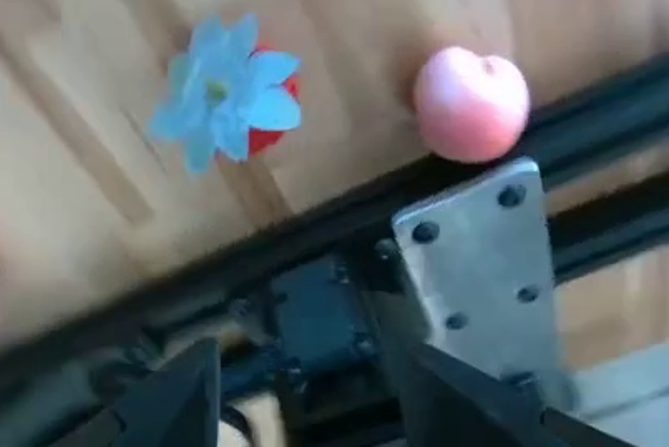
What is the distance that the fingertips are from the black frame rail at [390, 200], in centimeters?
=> 9.6
